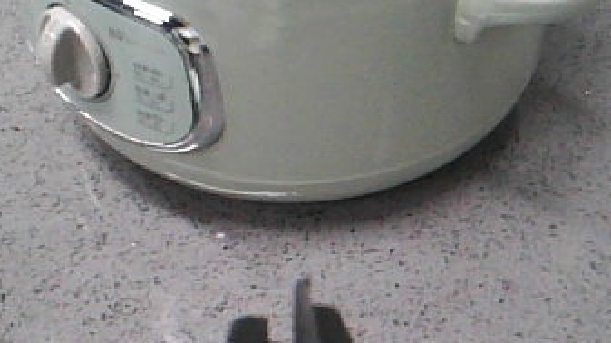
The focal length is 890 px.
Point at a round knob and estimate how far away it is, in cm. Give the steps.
Position in the image: (69, 53)
Edges: (44, 15), (98, 97)
Size in the image = √((98 − 44)² + (97 − 15)²) = 98 px
Physical size ≈ 3.8 cm
Depth = focal length × physical size ÷ size in the image = 890 × 3.8 ÷ 98 = 34.5 cm
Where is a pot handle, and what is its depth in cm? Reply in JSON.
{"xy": [484, 8], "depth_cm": 32.1}
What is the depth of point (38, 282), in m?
0.38
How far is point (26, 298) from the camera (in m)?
0.38
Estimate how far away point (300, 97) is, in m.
0.34
